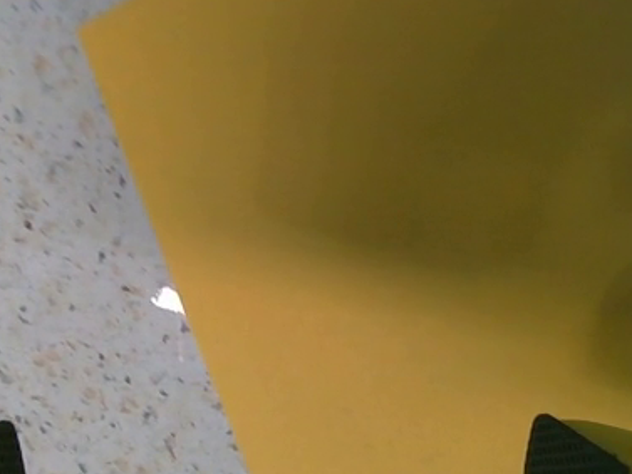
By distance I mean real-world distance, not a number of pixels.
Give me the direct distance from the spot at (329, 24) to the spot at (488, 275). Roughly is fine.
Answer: Roughly 5 centimeters.
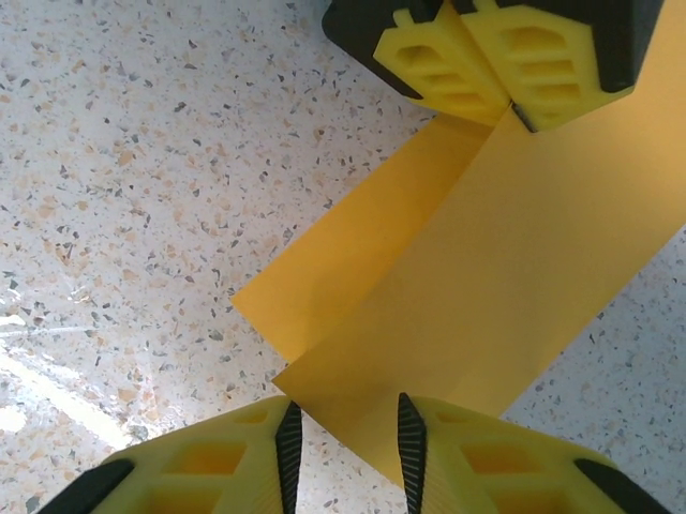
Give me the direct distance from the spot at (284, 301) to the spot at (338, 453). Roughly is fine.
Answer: Roughly 6 centimeters.
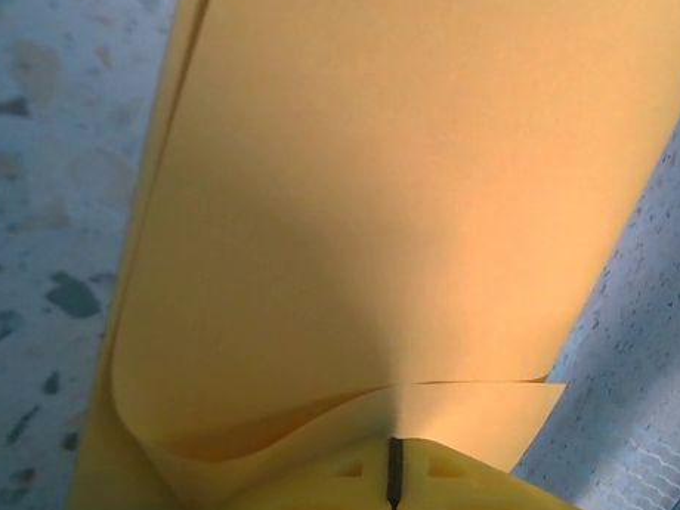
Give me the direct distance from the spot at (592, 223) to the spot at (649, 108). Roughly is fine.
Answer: Roughly 3 centimeters.
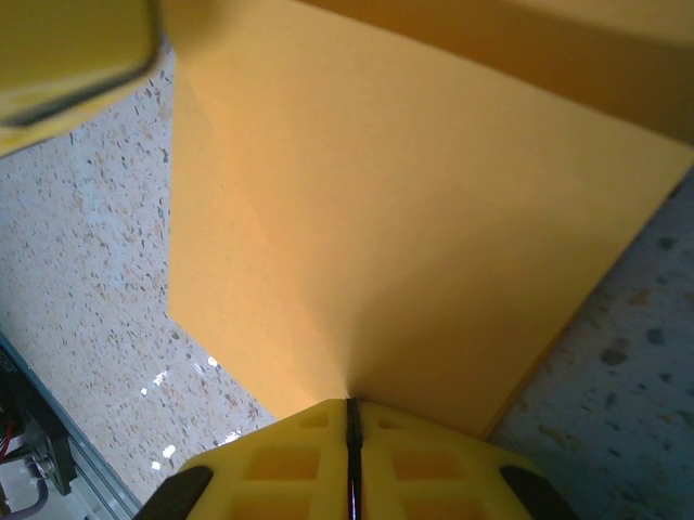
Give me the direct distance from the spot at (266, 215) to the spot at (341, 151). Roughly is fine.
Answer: Roughly 3 centimeters.
